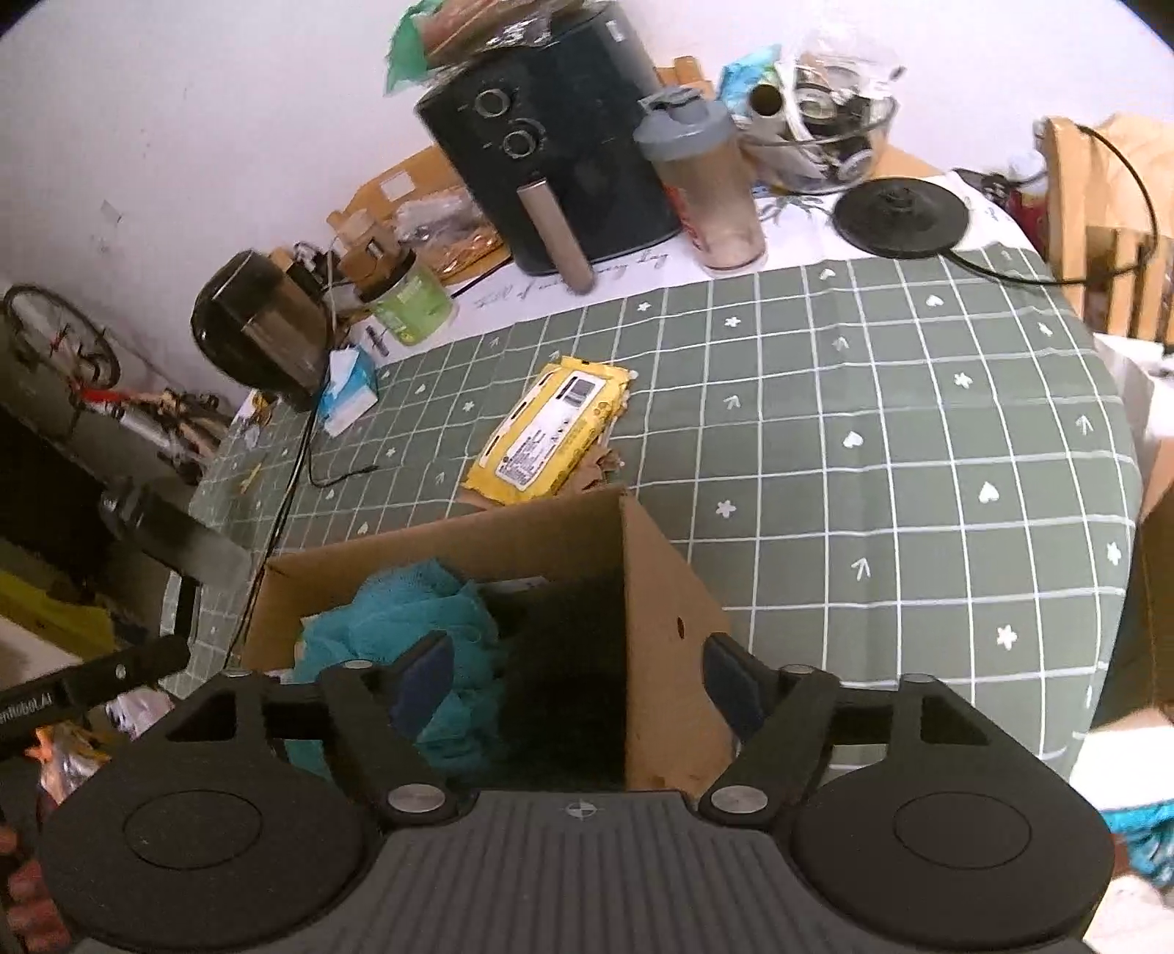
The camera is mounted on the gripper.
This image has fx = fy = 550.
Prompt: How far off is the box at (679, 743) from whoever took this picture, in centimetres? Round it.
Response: 20 cm

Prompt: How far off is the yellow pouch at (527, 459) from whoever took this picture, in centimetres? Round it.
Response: 45 cm

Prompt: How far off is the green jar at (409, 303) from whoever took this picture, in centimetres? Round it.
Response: 66 cm

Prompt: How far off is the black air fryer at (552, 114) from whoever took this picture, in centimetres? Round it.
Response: 45 cm

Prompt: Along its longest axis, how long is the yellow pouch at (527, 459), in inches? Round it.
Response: 6 in

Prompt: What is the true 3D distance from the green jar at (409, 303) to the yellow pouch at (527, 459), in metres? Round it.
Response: 0.36 m

